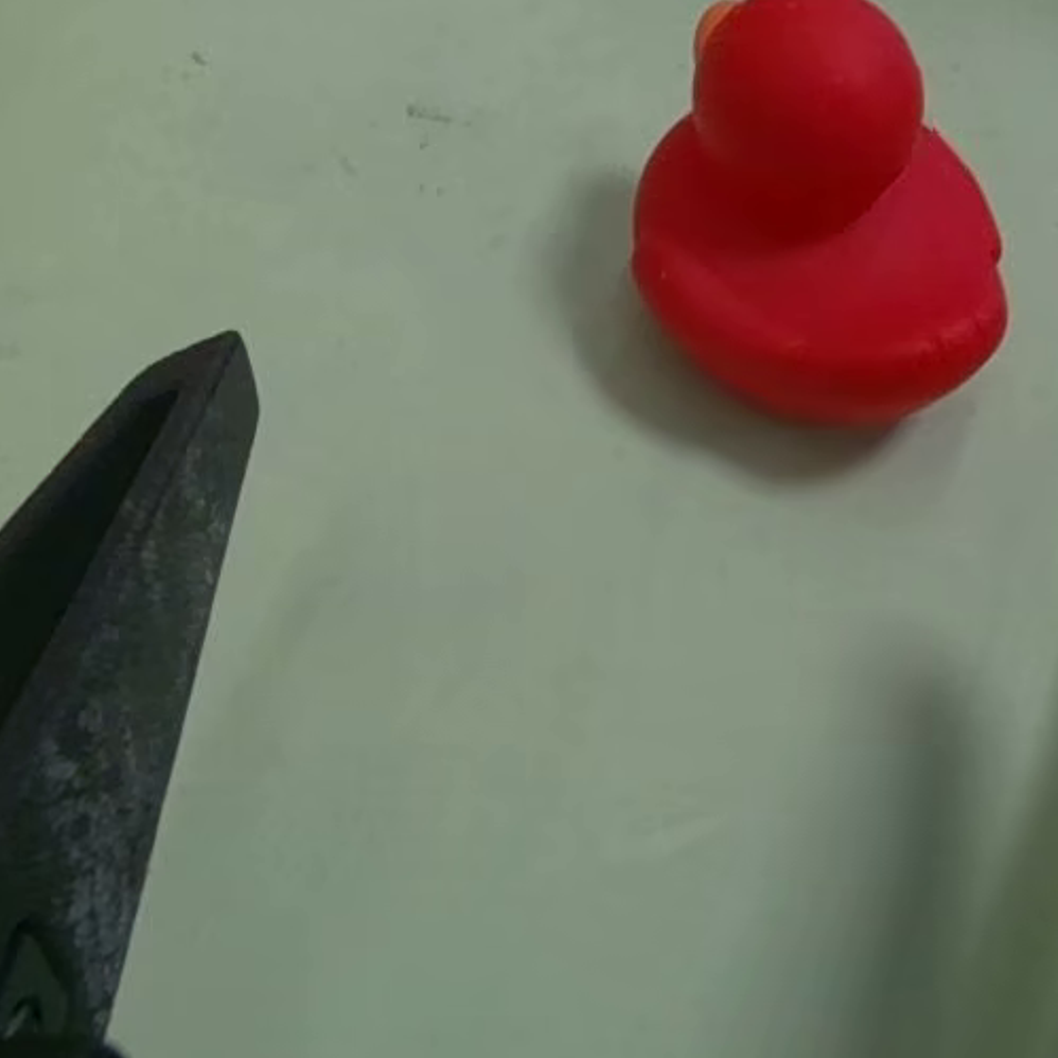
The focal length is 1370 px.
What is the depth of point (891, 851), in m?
0.149
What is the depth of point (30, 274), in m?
0.171
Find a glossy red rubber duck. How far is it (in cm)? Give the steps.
Location: (817, 217)
Edge pixels: (700, 22), (898, 418)
Span in the image = sqrt((898 - 700)**2 + (418 - 22)**2) = 443 px
Physical span ~ 5.1 cm
Depth = focal length * physical span / span in the image = 1370 * 5.1 / 443 = 15.8 cm
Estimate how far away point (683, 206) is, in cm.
16.2
